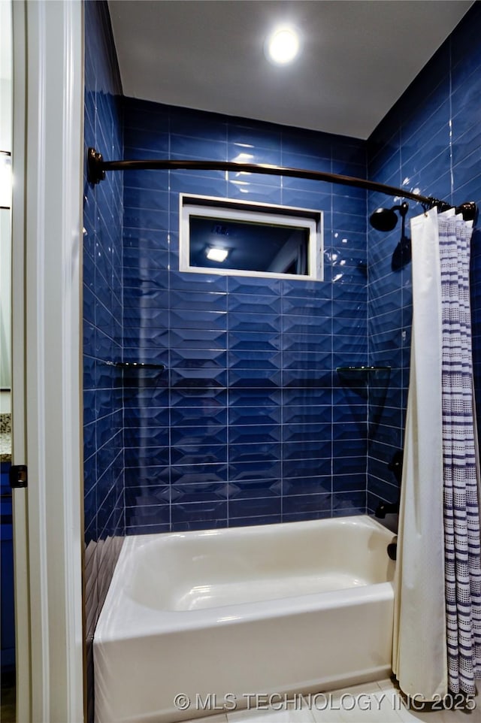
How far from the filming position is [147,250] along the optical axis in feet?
5.65

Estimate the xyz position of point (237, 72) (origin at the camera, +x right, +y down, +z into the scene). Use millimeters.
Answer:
(-13, -1443, 1580)

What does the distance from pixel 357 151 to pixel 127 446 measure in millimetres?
2256

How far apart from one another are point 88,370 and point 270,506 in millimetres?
1364

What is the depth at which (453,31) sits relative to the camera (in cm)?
141

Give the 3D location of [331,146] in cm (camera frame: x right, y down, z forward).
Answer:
(56, -134, 197)

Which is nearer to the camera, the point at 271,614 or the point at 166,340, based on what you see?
the point at 271,614

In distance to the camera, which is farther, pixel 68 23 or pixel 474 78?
pixel 474 78

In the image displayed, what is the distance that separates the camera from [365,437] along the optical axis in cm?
199

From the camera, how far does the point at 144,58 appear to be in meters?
1.51

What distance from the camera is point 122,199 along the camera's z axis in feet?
5.54

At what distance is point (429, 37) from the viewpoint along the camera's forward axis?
56.3 inches

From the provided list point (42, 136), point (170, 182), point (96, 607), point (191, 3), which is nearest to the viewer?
point (42, 136)

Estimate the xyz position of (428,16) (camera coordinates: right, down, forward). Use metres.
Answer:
(0.80, -1.47, 1.35)

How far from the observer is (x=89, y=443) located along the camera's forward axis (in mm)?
1018

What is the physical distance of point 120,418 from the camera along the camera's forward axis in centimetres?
165

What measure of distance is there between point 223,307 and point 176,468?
3.07 ft

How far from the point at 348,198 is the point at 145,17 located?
1.33 meters

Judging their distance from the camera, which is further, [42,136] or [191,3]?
[191,3]

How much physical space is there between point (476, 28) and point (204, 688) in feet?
9.01

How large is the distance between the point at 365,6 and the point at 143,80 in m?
1.06

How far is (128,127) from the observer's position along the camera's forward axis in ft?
5.61

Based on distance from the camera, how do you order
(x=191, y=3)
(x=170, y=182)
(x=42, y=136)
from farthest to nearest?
(x=170, y=182) → (x=191, y=3) → (x=42, y=136)
